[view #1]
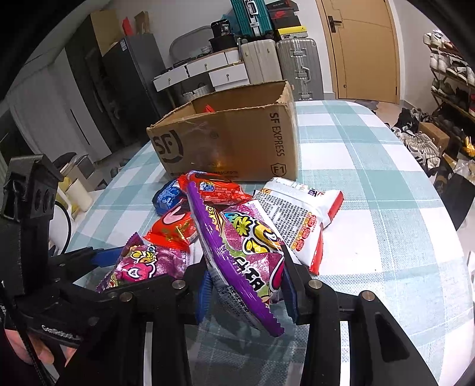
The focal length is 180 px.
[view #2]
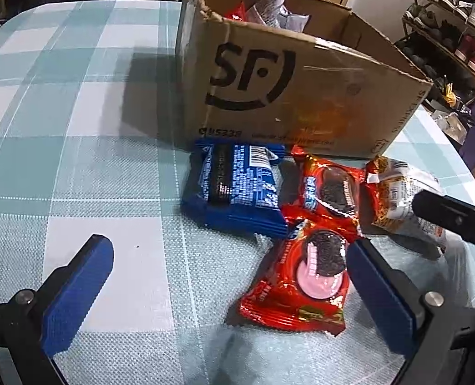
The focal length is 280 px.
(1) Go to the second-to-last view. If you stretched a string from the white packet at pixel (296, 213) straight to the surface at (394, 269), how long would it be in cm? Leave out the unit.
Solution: 10.9
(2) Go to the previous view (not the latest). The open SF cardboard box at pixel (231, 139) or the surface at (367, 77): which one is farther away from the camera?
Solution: surface at (367, 77)
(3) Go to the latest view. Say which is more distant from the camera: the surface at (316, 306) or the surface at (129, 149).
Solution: surface at (129, 149)
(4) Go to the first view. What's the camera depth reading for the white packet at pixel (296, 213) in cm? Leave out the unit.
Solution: 14.8
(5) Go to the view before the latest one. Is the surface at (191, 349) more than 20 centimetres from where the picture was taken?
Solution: No.
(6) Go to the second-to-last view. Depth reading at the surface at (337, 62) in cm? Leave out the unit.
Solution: 134.1
